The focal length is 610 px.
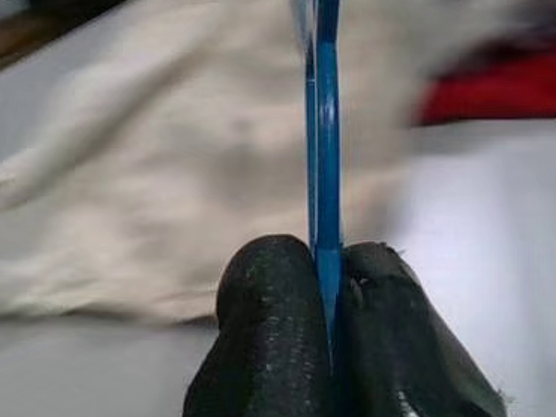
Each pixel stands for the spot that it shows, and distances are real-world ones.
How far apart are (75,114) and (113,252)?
0.091 meters

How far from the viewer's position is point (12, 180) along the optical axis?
324mm

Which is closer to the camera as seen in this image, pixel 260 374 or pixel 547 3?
pixel 260 374

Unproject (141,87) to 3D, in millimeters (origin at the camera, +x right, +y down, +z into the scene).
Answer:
(-81, -71, 361)

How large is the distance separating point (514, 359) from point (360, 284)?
16.4 cm

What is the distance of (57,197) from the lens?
33.5 cm

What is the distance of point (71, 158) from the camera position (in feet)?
1.118

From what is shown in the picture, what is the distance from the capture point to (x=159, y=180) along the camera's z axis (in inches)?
12.98

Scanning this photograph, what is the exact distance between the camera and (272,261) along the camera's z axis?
8.1 centimetres

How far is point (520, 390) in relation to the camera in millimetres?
207

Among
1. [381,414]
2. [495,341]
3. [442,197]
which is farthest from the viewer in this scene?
[442,197]

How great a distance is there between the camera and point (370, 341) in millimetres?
68

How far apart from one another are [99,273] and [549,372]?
208 millimetres

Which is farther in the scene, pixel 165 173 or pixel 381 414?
pixel 165 173

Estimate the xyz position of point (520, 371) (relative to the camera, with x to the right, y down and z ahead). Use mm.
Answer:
(85, 57, 213)

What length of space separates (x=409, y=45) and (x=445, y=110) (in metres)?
0.045

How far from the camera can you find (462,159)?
1.058 ft

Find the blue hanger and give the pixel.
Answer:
(322,86)
